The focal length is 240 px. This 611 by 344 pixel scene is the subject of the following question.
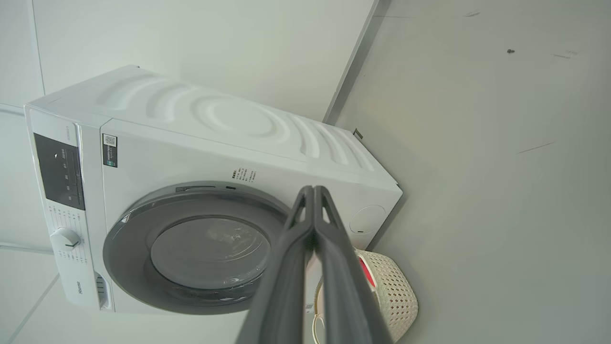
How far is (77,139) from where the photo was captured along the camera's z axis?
0.405 meters

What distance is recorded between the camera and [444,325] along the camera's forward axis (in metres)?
0.446

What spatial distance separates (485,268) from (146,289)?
750 mm

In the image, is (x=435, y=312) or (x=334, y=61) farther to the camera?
(x=334, y=61)

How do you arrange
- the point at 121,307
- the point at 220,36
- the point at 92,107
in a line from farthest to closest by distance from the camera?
the point at 220,36 → the point at 121,307 → the point at 92,107

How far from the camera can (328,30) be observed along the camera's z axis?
2.797ft

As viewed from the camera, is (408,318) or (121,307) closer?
(408,318)

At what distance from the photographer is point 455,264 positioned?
1.496ft

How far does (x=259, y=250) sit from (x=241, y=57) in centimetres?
70.3

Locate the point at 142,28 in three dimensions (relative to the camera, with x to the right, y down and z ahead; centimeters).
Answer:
(-54.7, -54.6, 76.6)

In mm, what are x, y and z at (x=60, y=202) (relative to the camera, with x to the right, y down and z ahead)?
(-506, 26, 466)

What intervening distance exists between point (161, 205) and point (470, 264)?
59.4 centimetres

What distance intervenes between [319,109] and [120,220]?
822mm

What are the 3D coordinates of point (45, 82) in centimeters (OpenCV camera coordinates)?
(-94.5, -39.4, 80.0)

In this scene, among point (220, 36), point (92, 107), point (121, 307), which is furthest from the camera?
point (220, 36)

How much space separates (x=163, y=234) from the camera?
20.07 inches

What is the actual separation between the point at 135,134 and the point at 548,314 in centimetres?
71.4

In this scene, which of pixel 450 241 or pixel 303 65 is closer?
pixel 450 241

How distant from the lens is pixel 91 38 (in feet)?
2.477

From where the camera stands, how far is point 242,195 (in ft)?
1.569

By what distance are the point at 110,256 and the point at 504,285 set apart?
760 mm

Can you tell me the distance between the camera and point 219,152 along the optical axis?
0.465 metres

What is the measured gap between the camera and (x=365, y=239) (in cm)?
62.8
